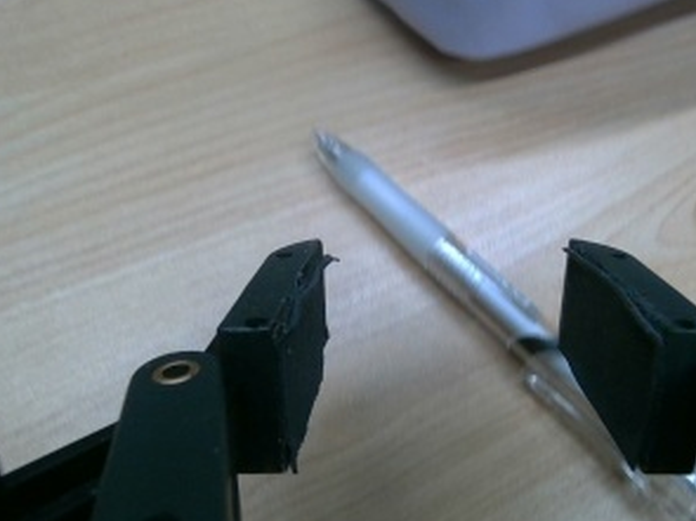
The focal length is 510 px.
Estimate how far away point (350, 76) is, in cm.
17.8
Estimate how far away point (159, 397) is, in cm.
6.3
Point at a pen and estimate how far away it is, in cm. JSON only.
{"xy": [465, 274], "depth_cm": 13.2}
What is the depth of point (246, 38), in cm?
18.4
